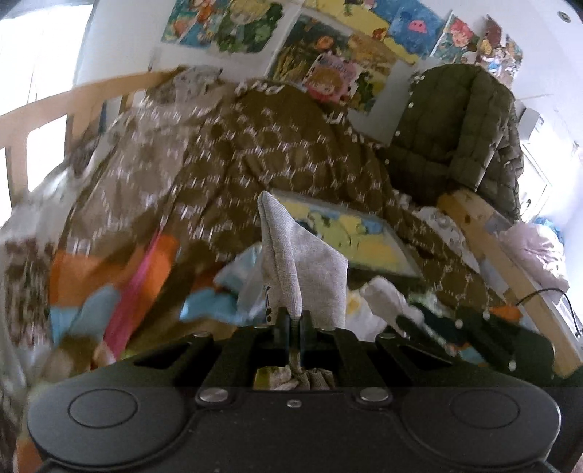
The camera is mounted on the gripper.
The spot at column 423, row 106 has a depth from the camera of 35.7 inches.
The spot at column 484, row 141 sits 28.7 inches from the camera.
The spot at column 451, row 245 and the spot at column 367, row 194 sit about 12.5 inches from each other.
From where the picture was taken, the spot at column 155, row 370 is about 2.6 inches away.
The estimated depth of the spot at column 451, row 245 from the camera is 30.0 inches.
